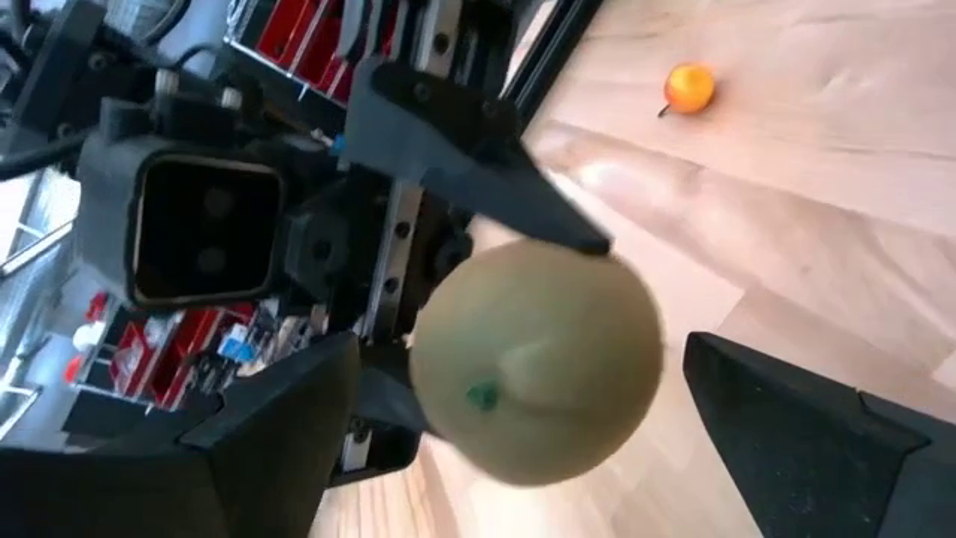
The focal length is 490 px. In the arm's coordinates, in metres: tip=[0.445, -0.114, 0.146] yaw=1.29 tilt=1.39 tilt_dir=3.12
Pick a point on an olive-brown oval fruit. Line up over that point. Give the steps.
Olive-brown oval fruit: pixel (539, 348)
Where the gripper would land: (526, 358)
Gap right in the image ~ 0.014 m
Gap up in the image ~ -0.013 m, after correcting for the viewing angle (in raw pixels, the point is above the landing spot)
Image right, in the arm's axes = (cos(yaw), sin(yaw)) = (cos(1.29), sin(1.29)) = (0.277, 0.961)
Image up, in the arm's axes = (-sin(yaw), cos(yaw)) = (-0.961, 0.277)
Move = gap right * image right + gap up * image up = 0.014 * (0.277, 0.961) + (-0.013) * (-0.961, 0.277) = (0.016, 0.010) m
New position = tip + move = (0.445, -0.114) + (0.016, 0.010) = (0.461, -0.104) m
Length of the move = sqrt(0.016**2 + 0.010**2) = 0.019 m
Lined up to begin with (within 0.02 m)? 0.019 < 0.02, so yes
